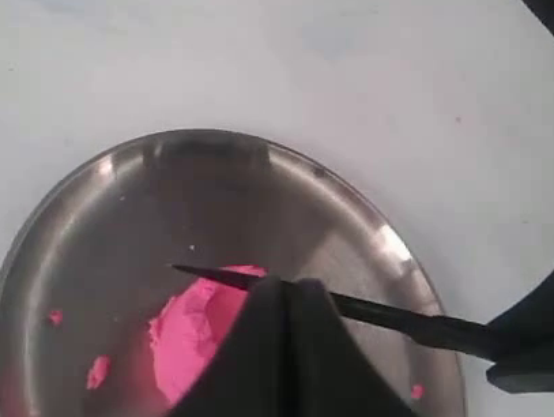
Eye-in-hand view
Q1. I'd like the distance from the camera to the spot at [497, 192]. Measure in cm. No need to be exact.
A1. About 54 cm.

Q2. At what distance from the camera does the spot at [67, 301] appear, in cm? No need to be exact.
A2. The spot at [67, 301] sits about 33 cm away.

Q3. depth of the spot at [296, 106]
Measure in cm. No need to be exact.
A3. That's 49 cm.

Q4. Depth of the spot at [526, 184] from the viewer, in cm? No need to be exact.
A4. Maybe 56 cm.

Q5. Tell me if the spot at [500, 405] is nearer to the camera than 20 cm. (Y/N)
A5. N

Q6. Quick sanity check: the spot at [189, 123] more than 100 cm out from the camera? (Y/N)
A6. N

